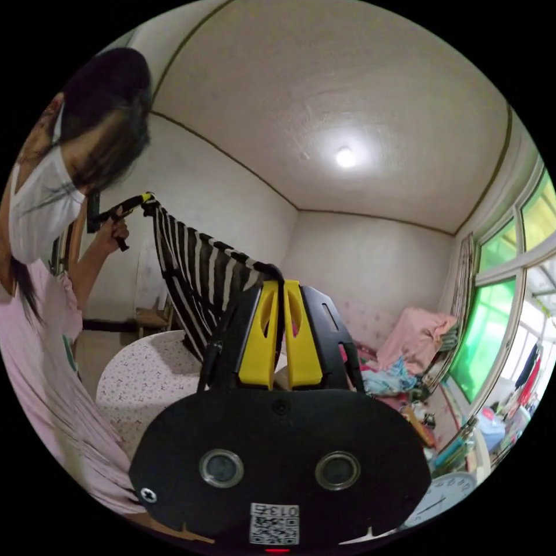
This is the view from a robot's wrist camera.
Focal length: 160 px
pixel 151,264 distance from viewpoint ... 163 cm
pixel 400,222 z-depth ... 211 cm
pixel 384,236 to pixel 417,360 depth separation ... 107 cm
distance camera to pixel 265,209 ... 261 cm
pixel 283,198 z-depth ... 281 cm
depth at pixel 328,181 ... 199 cm
